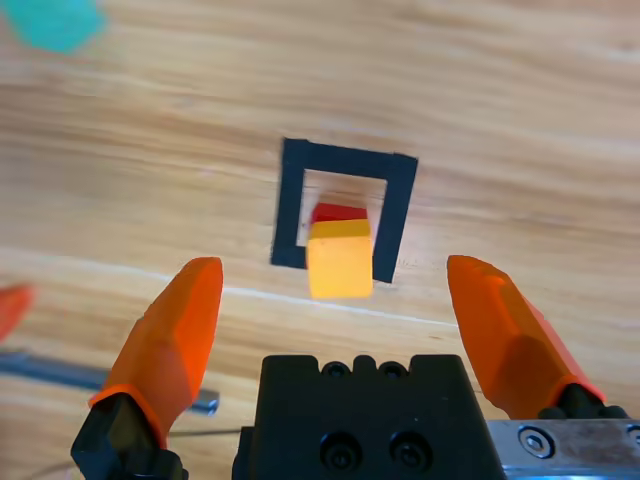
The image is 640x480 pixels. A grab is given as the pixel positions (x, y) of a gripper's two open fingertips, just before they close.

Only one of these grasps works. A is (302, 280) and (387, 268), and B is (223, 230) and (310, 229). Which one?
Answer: A

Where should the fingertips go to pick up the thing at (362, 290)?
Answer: [[298, 252], [387, 250]]

